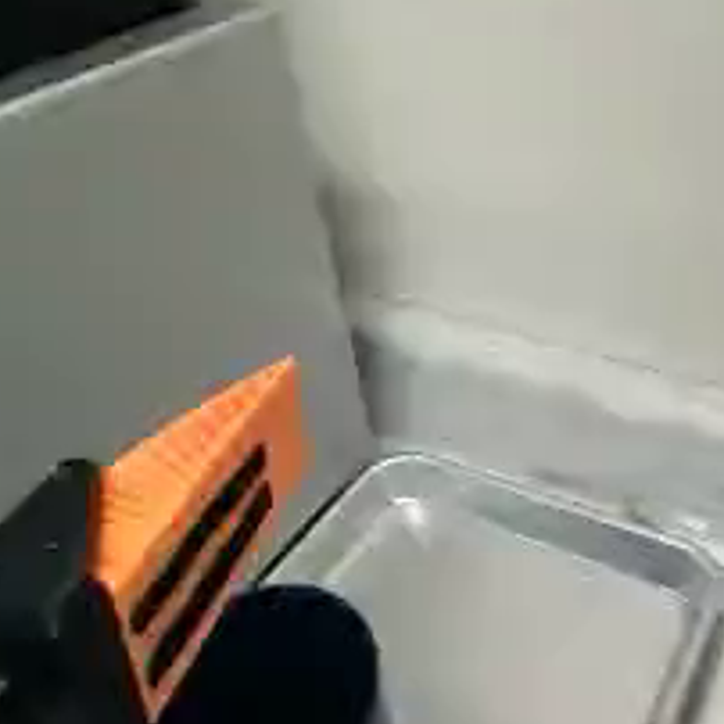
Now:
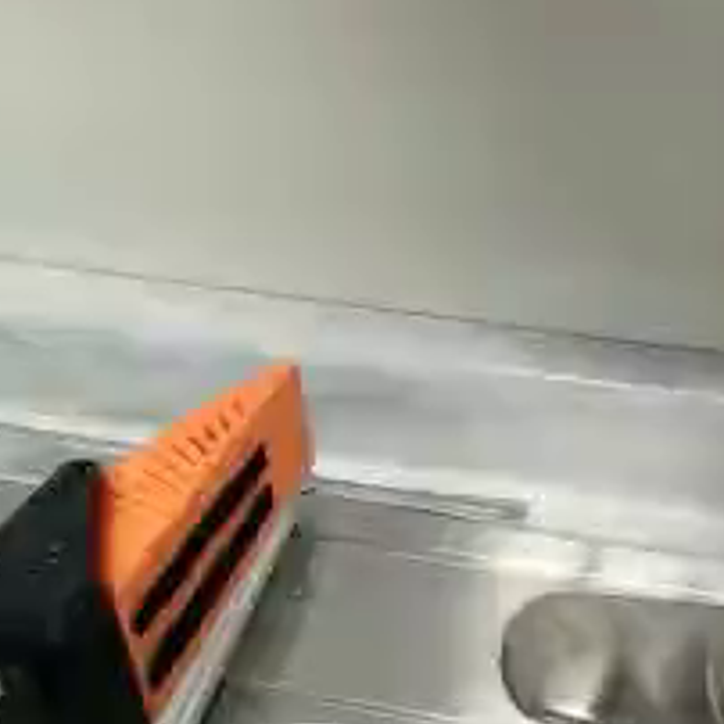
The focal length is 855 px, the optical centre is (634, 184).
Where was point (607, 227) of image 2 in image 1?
out of view
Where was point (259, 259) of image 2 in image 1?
[720, 354]
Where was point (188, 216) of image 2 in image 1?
[674, 308]
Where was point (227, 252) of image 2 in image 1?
[694, 344]
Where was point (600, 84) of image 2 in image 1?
out of view
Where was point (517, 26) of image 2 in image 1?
out of view
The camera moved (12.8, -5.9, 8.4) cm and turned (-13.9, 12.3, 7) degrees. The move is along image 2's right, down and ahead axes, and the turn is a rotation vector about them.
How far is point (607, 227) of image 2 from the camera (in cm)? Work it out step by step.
In image 1: out of view, so can't triangulate
Estimated depth: about 36.1 cm
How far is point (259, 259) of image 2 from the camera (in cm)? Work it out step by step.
In image 1: (720, 354)
Lens distortion: small
Corrected for the turn = (720, 354) rotated by (13.9, -12.3, -7) degrees = (543, 144)
Shift in x = 543 - 259 = 284 px
Pixels from centre = 543 - 634 = -91 px
Depth = (focal length * move right - pixels from centre * move ahead) / shift = (855 * 12.8 - (-91) * 8.4) / 284 = (10944 - (-764.4)) / 284 = 11708.4 / 284 = 41.2 cm
